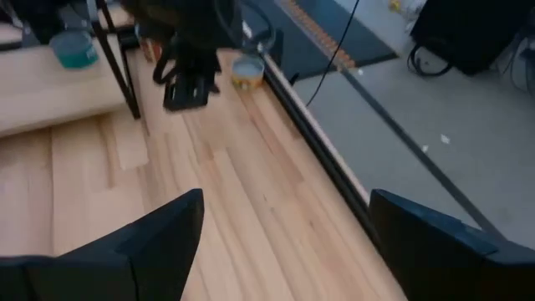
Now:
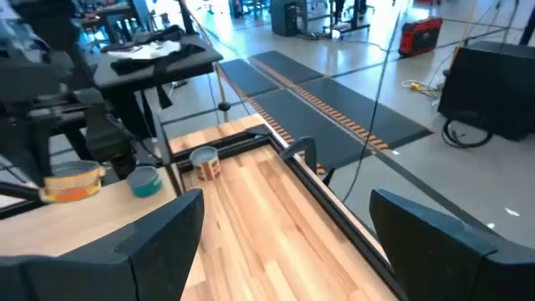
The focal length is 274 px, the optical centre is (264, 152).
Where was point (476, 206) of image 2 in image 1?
[418, 130]
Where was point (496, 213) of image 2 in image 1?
[432, 137]
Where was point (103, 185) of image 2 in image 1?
[19, 47]
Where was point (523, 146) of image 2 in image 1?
[475, 82]
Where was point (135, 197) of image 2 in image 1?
[62, 68]
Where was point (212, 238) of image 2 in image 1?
[159, 123]
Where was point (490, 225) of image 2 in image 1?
[424, 148]
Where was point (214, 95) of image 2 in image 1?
out of view
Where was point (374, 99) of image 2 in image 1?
[350, 11]
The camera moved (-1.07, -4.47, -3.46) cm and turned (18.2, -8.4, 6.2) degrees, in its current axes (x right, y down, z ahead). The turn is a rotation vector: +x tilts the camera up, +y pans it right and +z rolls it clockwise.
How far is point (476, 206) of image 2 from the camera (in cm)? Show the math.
Same point in image 1: (418, 130)
Lens distortion: small
Corrected for the turn = (418, 130) rotated by (-18.2, 8.4, -6.2) degrees = (481, 199)
Disparity in y = 199 − 206 = -7 px, too small to triangulate
Depth by eye ≈ 152.5 cm
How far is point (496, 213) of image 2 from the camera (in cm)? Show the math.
Same point in image 1: (432, 137)
Lens distortion: small
Corrected for the turn = (432, 137) rotated by (-18.2, 8.4, -6.2) degrees = (500, 206)
Disparity in y = 206 − 213 = -7 px, too small to triangulate
Depth by eye ≈ 147.0 cm
